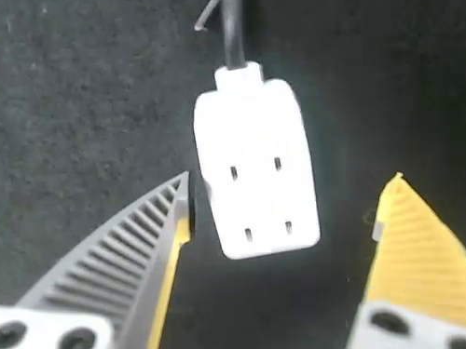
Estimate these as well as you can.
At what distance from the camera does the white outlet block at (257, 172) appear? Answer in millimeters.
Depth: 108 mm.

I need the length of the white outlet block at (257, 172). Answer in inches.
Maybe 2.0 in.

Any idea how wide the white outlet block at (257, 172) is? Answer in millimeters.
Maybe 28 mm.

